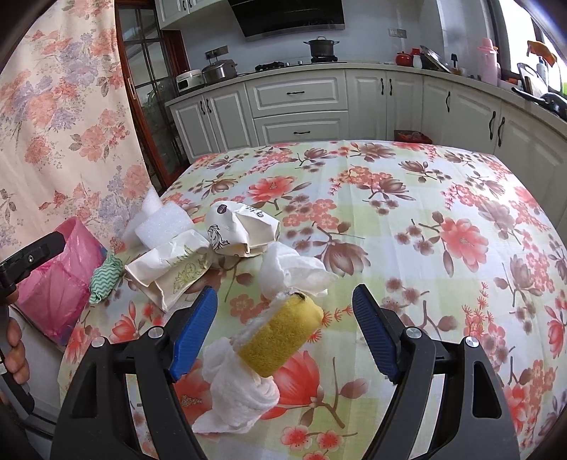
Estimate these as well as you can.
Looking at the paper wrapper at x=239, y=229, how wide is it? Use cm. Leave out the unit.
5.7

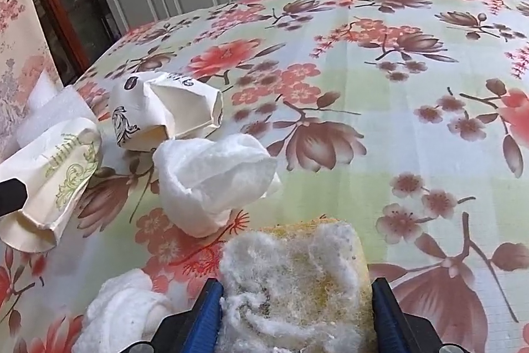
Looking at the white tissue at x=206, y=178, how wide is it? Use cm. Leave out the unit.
4.1

